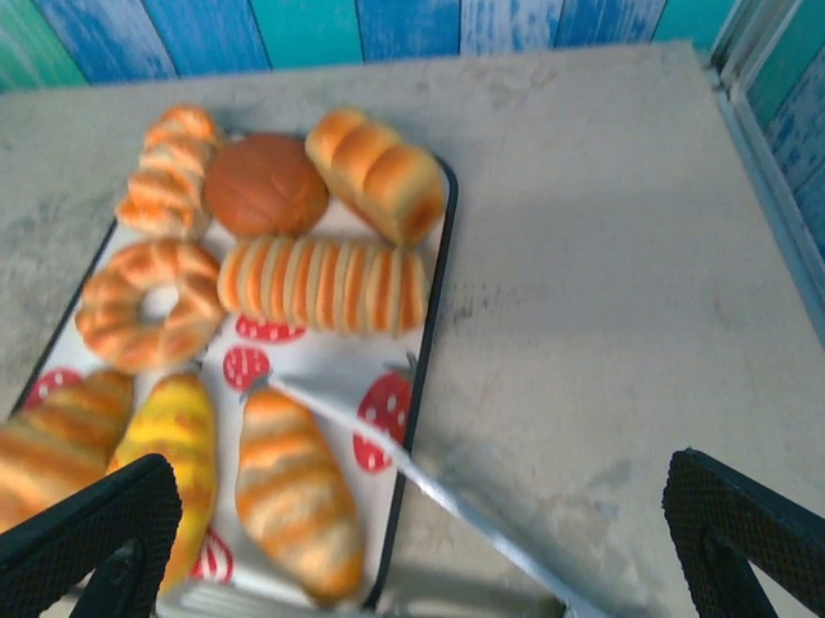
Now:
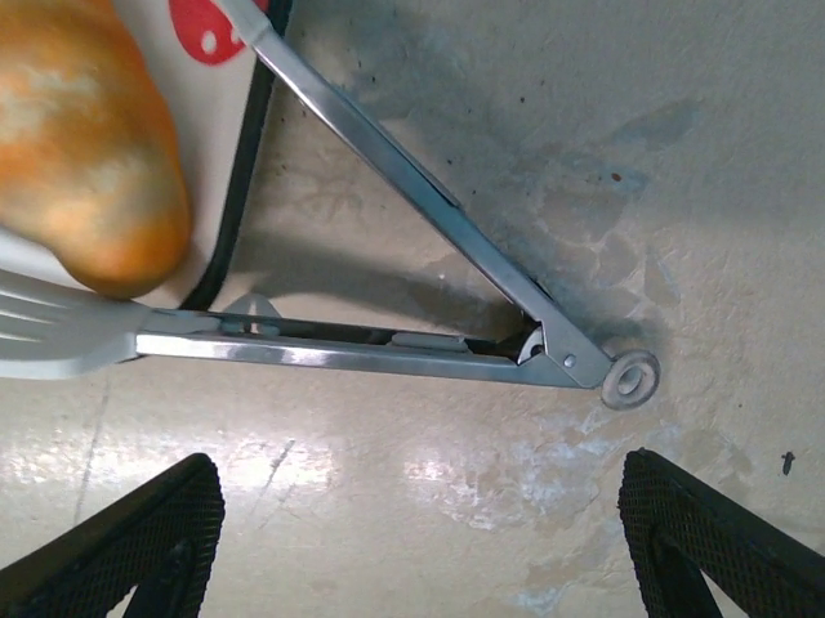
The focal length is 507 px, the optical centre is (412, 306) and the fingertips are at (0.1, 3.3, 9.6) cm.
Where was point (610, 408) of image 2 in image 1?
out of view
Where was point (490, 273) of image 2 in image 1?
[536, 578]
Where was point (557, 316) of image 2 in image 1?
[586, 605]
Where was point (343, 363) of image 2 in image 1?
out of view
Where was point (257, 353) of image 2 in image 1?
out of view
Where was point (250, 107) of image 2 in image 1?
[396, 494]
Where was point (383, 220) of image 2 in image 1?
[467, 549]
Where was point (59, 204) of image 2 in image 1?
[310, 552]
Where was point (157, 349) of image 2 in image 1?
out of view
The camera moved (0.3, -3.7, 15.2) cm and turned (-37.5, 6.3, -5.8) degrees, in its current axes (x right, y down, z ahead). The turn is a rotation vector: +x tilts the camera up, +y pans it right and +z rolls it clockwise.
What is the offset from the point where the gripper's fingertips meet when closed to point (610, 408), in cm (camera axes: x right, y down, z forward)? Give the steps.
Match in image 1: out of view, so can't triangulate
Depth ≈ 19.2 cm
Right of the camera = (x - centre x) × depth / focal length = (610 - 412) × 19.2 / 507 = 7.5 cm
Down from the camera = (y - centre y) × depth / focal length = (408 - 306) × 19.2 / 507 = 3.9 cm
Offset = (right, down, depth) - fingertips = (7.5, 3.9, 19.2) - (0.1, 3.3, 9.6) = (7.4, 0.6, 9.6) cm
Would closing now pinch that exact spot? no
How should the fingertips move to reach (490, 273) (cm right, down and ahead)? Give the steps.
Match in image 1: (536, 578)
Lens distortion: too large to triangulate
Depth ≈ 15.1 cm
Right of the camera = (x - centre x) × depth / focal length = (490 - 412) × 15.1 / 507 = 2.3 cm
Down from the camera = (y - centre y) × depth / focal length = (273 - 306) × 15.1 / 507 = -1.0 cm
Offset = (right, down, depth) - fingertips = (2.3, -1.0, 15.1) - (0.1, 3.3, 9.6) = (2.2, -4.3, 5.5) cm
Would closing now pinch that exact spot? no
